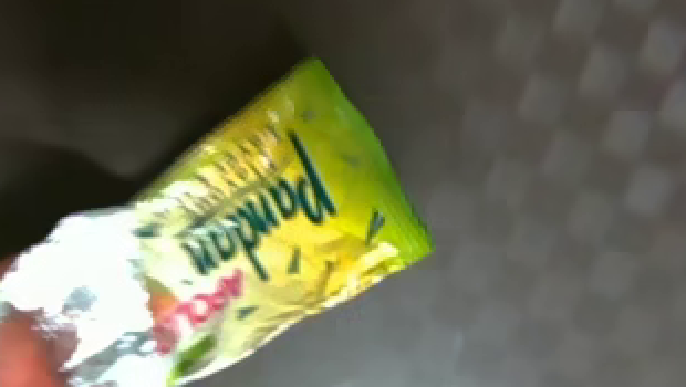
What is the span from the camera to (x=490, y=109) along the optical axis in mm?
210

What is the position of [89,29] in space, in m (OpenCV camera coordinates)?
(-0.071, -0.046, 0.196)

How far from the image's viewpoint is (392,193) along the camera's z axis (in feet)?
0.597

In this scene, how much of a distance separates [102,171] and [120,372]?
5.7cm

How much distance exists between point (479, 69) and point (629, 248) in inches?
2.59

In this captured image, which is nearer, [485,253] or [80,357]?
[80,357]

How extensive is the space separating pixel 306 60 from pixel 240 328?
0.250 ft

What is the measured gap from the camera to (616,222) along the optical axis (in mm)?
215

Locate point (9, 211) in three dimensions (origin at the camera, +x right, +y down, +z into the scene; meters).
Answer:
(-0.095, 0.005, 0.194)

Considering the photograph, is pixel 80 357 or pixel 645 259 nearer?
pixel 80 357

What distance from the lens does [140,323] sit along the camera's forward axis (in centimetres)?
18.1

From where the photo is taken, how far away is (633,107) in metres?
0.214

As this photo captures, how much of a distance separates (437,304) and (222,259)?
65mm

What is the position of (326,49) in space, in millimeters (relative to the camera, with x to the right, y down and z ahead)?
(-5, -40, 204)

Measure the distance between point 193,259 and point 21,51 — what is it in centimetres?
7.8

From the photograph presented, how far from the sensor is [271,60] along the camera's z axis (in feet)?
0.663

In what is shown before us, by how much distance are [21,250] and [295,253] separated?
0.081 metres

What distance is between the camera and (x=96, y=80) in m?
0.196

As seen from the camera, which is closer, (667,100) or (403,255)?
(403,255)

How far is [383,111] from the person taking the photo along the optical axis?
206 mm

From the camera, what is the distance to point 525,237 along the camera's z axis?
0.696 feet
